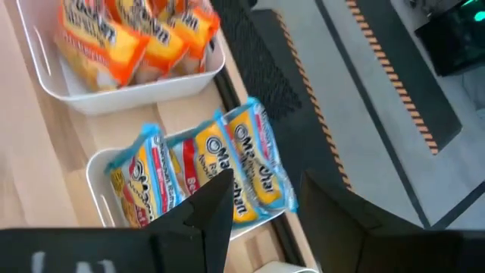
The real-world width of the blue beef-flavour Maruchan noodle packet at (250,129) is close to 4.4 centimetres.
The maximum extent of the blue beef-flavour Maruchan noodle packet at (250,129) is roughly 12.8 centimetres.
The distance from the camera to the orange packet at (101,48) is 25.5 centimetres.
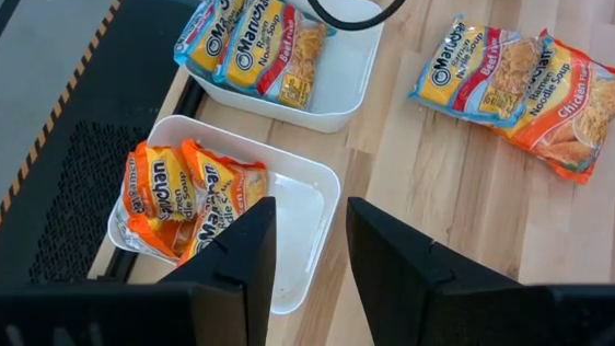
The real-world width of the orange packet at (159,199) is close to 7.0 centimetres.
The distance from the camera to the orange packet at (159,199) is 34.0 centimetres.
